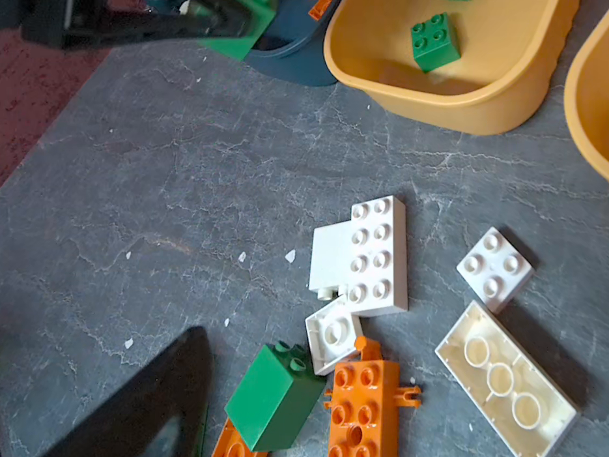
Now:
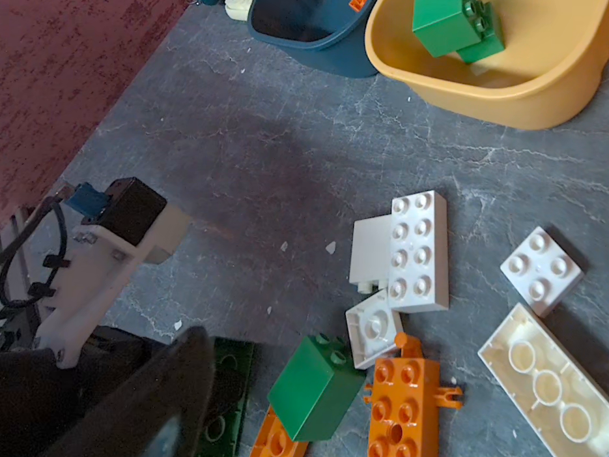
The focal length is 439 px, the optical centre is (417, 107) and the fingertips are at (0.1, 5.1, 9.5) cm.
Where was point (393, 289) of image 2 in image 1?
[353, 293]
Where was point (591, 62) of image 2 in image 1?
[539, 70]
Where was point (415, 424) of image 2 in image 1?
[375, 424]
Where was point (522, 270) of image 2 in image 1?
[477, 269]
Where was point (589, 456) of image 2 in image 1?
[539, 441]
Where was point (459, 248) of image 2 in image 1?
[418, 251]
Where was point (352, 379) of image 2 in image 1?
[312, 385]
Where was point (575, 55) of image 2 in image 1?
[524, 63]
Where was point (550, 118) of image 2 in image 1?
[502, 123]
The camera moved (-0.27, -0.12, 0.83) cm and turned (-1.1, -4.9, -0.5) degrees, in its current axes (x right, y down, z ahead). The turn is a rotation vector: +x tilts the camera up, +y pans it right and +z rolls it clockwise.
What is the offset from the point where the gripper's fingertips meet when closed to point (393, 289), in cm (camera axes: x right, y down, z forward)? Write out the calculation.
Match in image 1: (353, 293)
Lens distortion: small
Without the rotation = (353, 293) rotated by (1.1, 4.9, 0.5) degrees = (390, 281)
Parallax in y = 281 − 289 = -8 px, too small to triangulate
Estimated depth ≈ 26.0 cm
Right of the camera ≈ -1.5 cm
Down from the camera ≈ 10.0 cm
Offset = (right, down, depth) − fingertips = (-1.5, 10.0, 26.0) − (0.1, 5.1, 9.5) = (-1.6, 4.9, 16.5) cm
Would closing now pinch that exact spot? no
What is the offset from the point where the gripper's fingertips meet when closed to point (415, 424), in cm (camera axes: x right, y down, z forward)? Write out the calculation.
Match in image 1: (375, 424)
Lens distortion: small
Without the rotation = (375, 424) rotated by (1.1, 4.9, 0.5) degrees = (410, 410)
Parallax in y = 410 − 424 = -14 px
Pixels from centre = 410 − 107 = 303 px
Depth = (focal length × move down − pixels from centre × move ahead) ÷ parallax = (439 × (-0.12) − 303 × 0.83) ÷ (-14) = (-52.68 − 251.49) ÷ (-14) = -304.17 ÷ (-14) = 21.7 cm
Right of the camera ≈ -0.1 cm
Down from the camera ≈ 14.6 cm
Offset = (right, down, depth) − fingertips = (-0.1, 14.6, 21.7) − (0.1, 5.1, 9.5) = (-0.2, 9.5, 12.2) cm
Would closing now pinch that exact spot? no
